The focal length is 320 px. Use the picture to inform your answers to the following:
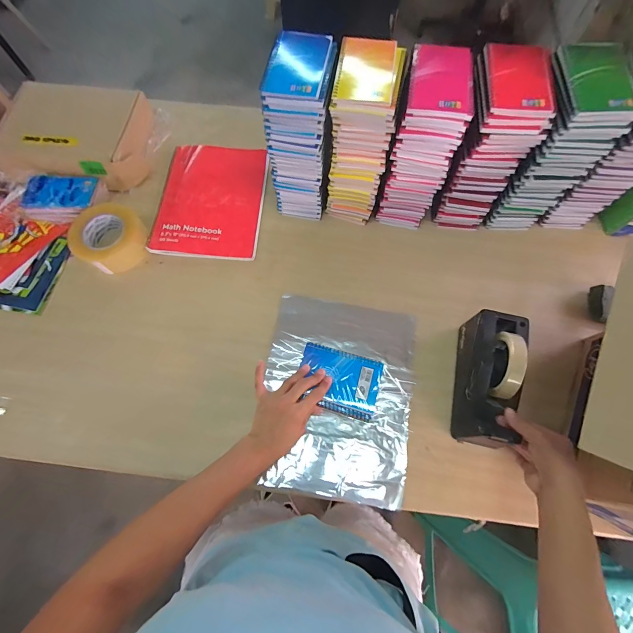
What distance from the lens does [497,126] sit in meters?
0.459

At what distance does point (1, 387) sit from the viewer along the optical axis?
58.9 centimetres

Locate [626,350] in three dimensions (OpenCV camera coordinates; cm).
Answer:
(31.7, 3.4, 32.8)

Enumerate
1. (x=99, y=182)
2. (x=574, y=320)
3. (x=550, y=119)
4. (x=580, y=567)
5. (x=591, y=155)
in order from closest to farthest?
(x=580, y=567) < (x=550, y=119) < (x=591, y=155) < (x=574, y=320) < (x=99, y=182)

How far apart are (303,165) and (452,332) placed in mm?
406

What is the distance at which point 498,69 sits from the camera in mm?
460

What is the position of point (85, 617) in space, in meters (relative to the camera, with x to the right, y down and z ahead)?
(-0.188, 0.245, 0.261)

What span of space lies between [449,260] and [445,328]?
0.148 metres

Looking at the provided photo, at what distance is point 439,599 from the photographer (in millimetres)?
1204

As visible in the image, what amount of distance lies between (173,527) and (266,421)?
158mm

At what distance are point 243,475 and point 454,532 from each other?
1054 millimetres

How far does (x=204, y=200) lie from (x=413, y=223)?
0.448m

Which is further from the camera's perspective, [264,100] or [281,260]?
[281,260]

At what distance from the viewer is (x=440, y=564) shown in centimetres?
126.0

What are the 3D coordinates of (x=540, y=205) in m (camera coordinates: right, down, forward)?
(0.430, -0.213, 0.617)

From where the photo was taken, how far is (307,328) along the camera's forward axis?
60.6 centimetres

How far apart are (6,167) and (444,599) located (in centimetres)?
187.8

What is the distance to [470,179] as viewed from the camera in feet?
1.873

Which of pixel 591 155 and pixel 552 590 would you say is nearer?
pixel 552 590

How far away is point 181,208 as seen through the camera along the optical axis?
679mm

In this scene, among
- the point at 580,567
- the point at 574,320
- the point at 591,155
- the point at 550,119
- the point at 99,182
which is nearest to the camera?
the point at 580,567

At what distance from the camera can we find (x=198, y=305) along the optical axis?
61.5 centimetres

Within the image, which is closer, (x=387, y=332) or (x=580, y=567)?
(x=580, y=567)
